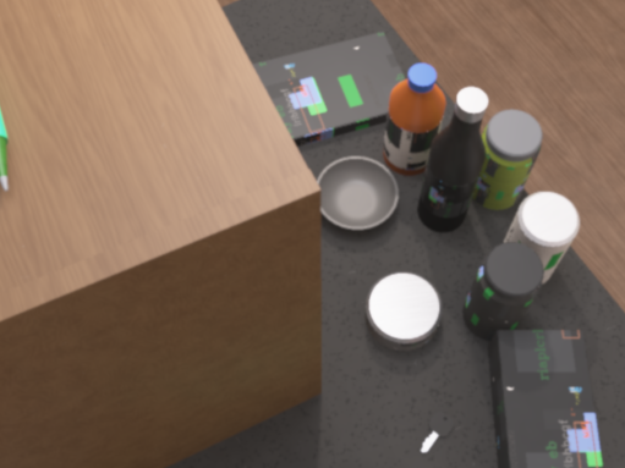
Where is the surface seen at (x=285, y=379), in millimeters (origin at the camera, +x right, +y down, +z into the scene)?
(-25, 139, 788)

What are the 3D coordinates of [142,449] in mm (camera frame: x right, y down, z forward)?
(-156, 199, 770)

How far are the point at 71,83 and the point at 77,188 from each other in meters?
0.076

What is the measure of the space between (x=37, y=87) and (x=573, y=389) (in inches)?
23.36

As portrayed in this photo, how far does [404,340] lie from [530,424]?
159mm

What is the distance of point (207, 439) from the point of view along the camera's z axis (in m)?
0.843

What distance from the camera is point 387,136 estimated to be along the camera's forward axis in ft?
3.205

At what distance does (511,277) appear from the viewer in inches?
31.63

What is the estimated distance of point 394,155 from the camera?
0.987 metres

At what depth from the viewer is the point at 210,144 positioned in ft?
1.652

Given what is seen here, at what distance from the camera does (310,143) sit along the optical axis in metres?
1.036

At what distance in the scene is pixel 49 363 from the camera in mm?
527

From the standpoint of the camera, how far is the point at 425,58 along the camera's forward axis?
2077mm
